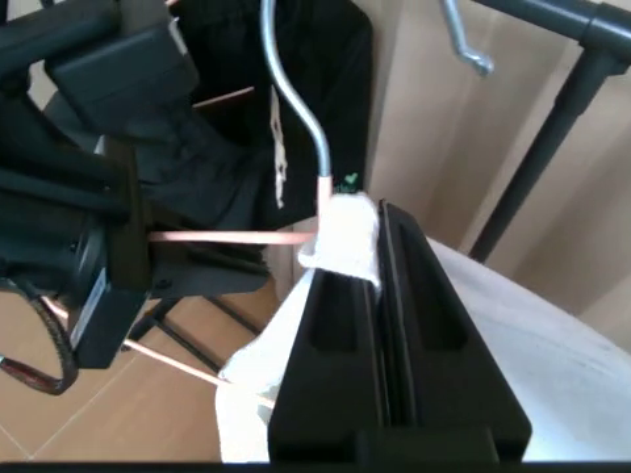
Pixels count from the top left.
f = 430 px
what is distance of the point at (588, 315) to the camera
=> 72.0 centimetres
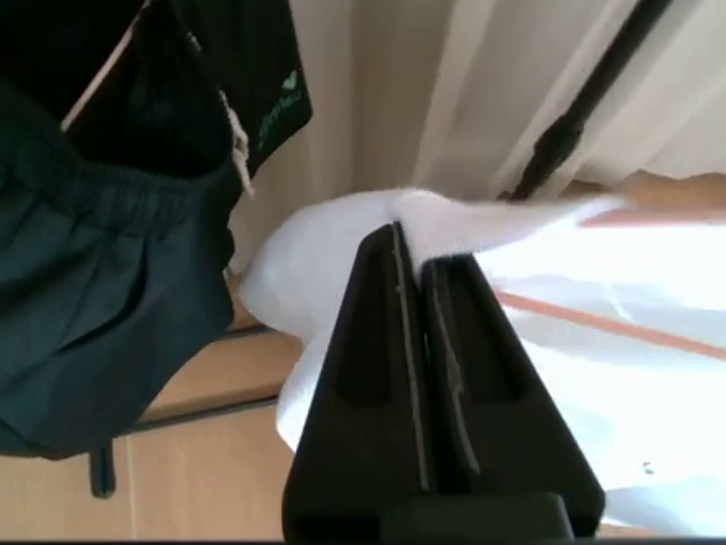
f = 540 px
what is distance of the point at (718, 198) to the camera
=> 134.2 centimetres
